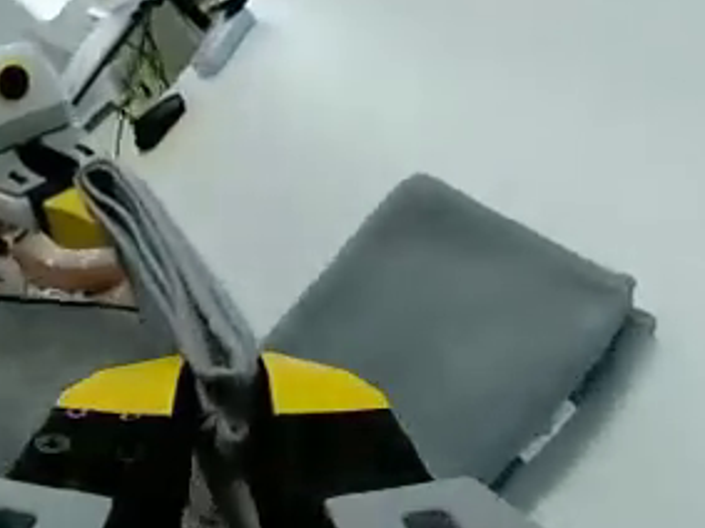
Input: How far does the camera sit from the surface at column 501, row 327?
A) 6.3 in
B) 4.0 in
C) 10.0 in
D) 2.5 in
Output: C)
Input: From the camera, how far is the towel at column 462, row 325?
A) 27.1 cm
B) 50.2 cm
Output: A)
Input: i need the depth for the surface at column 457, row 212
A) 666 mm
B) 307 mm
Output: B)
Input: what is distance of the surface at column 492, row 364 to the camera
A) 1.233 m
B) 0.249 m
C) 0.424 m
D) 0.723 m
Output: B)
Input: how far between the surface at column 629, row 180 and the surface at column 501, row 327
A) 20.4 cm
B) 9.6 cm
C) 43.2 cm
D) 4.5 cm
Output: B)
